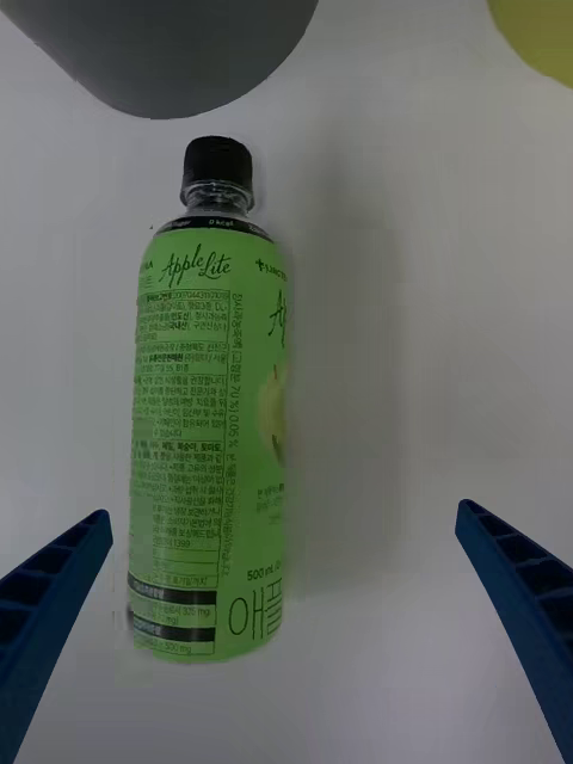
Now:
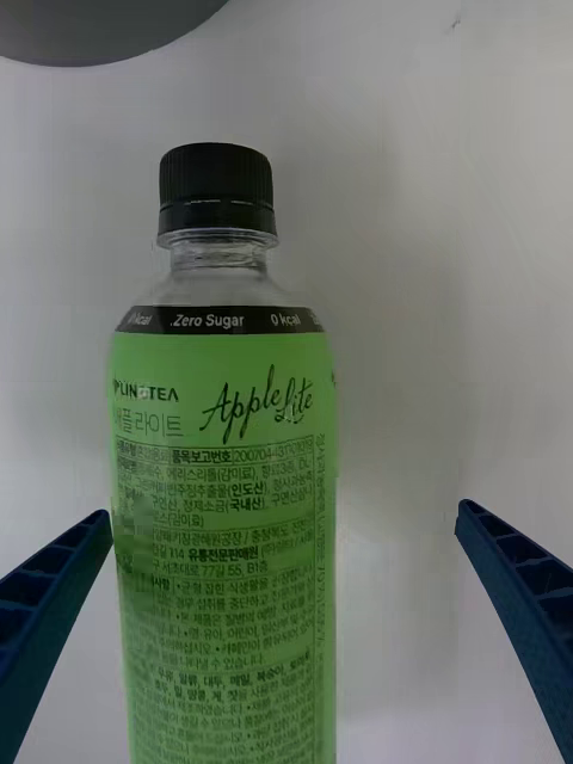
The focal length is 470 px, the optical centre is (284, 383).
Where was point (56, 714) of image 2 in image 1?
[111, 571]
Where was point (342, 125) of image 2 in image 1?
[339, 140]
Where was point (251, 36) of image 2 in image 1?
[282, 93]
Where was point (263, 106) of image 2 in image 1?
[288, 132]
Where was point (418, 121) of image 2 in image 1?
[391, 134]
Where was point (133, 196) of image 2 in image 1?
hidden
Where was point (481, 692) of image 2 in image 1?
[456, 577]
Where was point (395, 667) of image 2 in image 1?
[381, 548]
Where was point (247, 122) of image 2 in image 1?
[278, 142]
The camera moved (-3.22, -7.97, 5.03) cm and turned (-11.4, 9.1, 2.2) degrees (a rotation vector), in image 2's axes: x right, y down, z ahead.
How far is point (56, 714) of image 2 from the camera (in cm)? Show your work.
In image 1: (111, 571)
Lens distortion: small
Without the rotation = (111, 571) rotated by (11.4, -9.1, -2.2) degrees = (40, 486)
Disparity in y = 486 − 714 = -228 px
Pixels from centre = 486 − 383 = 103 px
Depth = (focal length × move down − pixels from centre × move ahead) / disparity = (470 × (-7.97) − 103 × 5.03) / (-228) = (-3745.9 − 518.09) / (-228) = -4263.99 / (-228) = 18.7 cm
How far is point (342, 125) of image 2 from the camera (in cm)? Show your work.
In image 1: (339, 140)
Lens distortion: small
Without the rotation = (339, 140) rotated by (11.4, -9.1, -2.2) degrees = (254, 7)
Disparity in y = 7 − 125 = -118 px
Pixels from centre = 7 − 383 = -376 px
Depth = (focal length × move down − pixels from centre × move ahead) / disparity = (470 × (-7.97) − (-376) × 5.03) / (-118) = (-3745.9 − (-1891.28)) / (-118) = -1854.62 / (-118) = 15.7 cm
